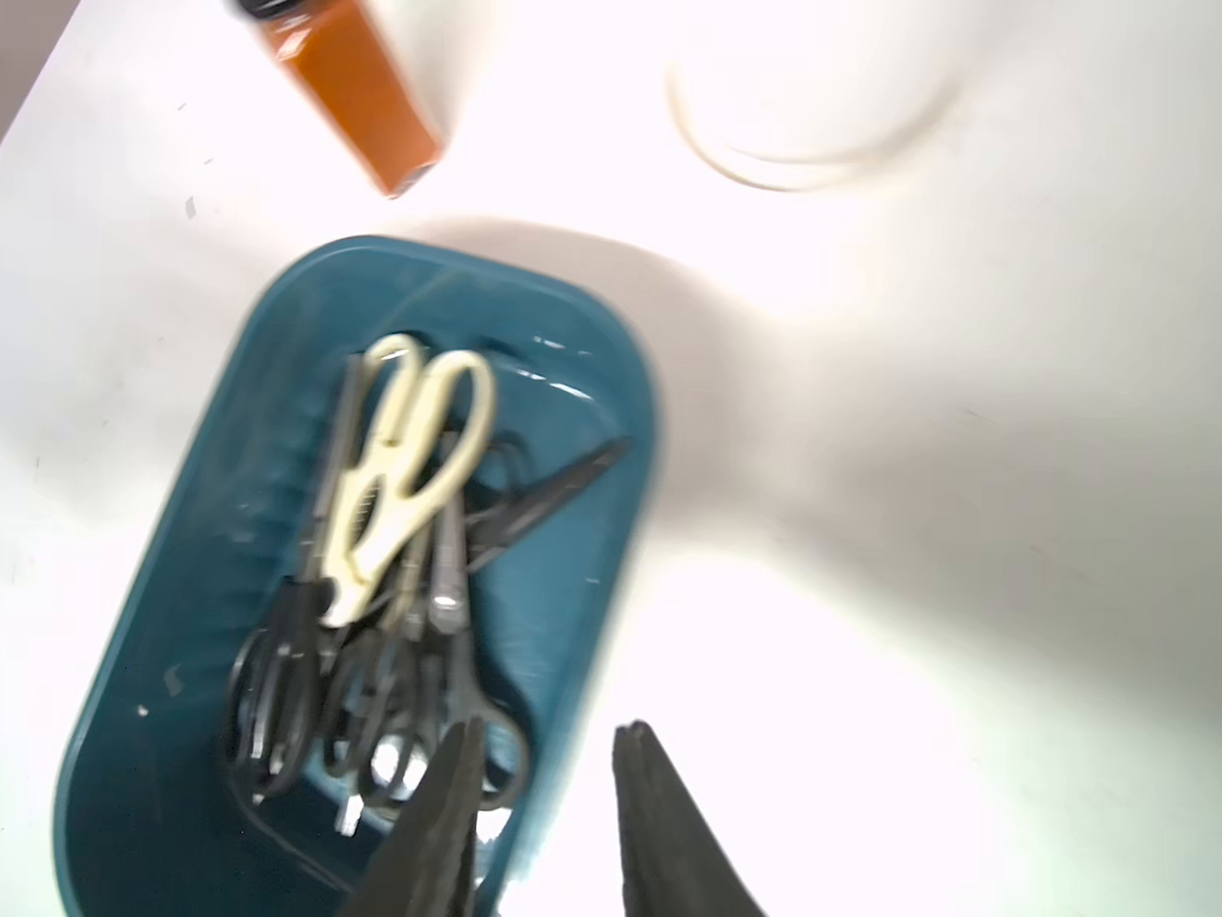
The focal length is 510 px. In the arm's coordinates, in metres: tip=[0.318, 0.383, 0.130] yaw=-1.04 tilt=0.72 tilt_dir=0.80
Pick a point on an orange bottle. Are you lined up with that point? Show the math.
Orange bottle: at (324, 40)
Going straight down, the gripper lands at: (604, 660)
Gap right in the image: about -0.092 m
Gap up in the image: about 0.211 m
Image right, in the arm's axes = (cos(yaw), sin(yaw)) = (cos(-1.04), sin(-1.04)) = (0.506, -0.862)
Image up, in the arm's axes = (-sin(yaw), cos(yaw)) = (0.862, 0.506)
Move = gap right * image right + gap up * image up = -0.092 * (0.506, -0.862) + 0.211 * (0.862, 0.506) = (0.135, 0.186) m
Target = tip + move = (0.318, 0.383) + (0.135, 0.186) = (0.453, 0.569) m
Distance to move = sqrt(0.135^2 + 0.186^2) = 0.230 m
Lined up (within 0.02 m)? 0.230 >= 0.02, so no
